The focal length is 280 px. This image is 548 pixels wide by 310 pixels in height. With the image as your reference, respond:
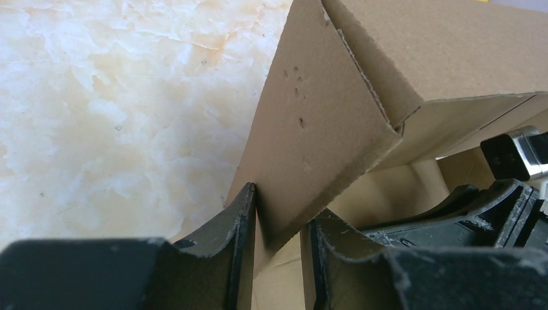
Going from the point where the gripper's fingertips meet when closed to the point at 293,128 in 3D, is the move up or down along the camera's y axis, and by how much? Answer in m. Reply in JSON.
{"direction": "up", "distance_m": 0.029}

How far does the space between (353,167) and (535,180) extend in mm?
229

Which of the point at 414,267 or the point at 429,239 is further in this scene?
the point at 429,239

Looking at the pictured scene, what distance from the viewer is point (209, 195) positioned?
0.736 feet

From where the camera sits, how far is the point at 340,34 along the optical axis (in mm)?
76

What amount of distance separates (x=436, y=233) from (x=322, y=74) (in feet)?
0.566

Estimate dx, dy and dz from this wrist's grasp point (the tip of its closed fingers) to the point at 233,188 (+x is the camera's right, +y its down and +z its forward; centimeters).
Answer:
(-3.0, 0.3, 4.0)

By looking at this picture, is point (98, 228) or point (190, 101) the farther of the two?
point (190, 101)

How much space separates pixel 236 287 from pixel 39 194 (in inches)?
6.74

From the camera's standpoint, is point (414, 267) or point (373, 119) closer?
point (414, 267)

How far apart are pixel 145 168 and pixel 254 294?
12.6 cm

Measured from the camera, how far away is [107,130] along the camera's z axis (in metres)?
0.204

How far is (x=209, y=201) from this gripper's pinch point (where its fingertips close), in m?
0.094

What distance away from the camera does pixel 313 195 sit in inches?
3.44

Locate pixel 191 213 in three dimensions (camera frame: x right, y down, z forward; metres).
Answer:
(-0.067, 0.045, 0.214)

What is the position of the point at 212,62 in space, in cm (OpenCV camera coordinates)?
(-6.4, -8.9, 26.9)

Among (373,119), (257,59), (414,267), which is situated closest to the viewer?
(414,267)

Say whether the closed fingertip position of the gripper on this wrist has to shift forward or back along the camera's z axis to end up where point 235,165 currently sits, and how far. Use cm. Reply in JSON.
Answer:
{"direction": "forward", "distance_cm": 9.5}

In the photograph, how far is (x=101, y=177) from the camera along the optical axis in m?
0.192

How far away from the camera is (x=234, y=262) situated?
7.2 cm

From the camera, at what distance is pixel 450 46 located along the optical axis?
7.8 centimetres

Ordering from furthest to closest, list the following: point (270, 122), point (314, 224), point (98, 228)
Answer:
1. point (98, 228)
2. point (270, 122)
3. point (314, 224)

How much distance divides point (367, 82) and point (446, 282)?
4.8 centimetres

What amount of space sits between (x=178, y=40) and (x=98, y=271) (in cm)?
26.8

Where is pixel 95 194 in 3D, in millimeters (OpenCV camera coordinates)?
(-124, 26, 187)

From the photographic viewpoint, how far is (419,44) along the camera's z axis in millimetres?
72

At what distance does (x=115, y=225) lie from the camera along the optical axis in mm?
187
